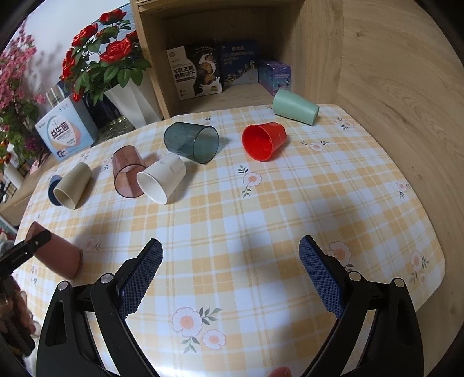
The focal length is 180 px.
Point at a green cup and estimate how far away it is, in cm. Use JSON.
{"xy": [289, 105], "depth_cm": 37.8}
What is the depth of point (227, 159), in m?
0.34
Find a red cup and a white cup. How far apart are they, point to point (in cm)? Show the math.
Red cup: at (261, 140), depth ≈ 33.6 cm
White cup: at (160, 178), depth ≈ 25.2 cm
Difference across the image ≈ 18.4 cm
Depth difference = 33.6 - 25.2 = 8.4 cm
Total distance = √(difference across the image² + depth difference²) = √(18.4² + 8.4²) = 20.2 cm
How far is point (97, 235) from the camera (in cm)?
26.2
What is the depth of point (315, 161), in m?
0.31
